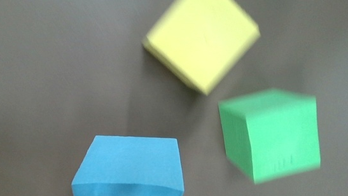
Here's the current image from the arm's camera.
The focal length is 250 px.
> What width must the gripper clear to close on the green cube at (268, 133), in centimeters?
8.2 centimeters.
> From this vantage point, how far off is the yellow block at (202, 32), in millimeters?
179 millimeters.
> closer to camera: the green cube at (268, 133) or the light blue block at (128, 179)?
The light blue block.
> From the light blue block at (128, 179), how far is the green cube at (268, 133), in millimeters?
136 millimeters.
